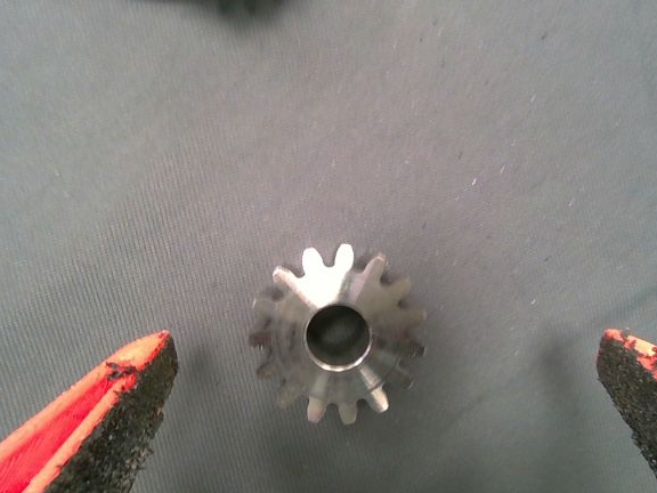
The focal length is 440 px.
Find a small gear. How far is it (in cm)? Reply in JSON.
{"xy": [337, 323], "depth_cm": 11.4}
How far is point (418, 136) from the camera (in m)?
0.123
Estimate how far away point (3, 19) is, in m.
0.114
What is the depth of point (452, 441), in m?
0.126
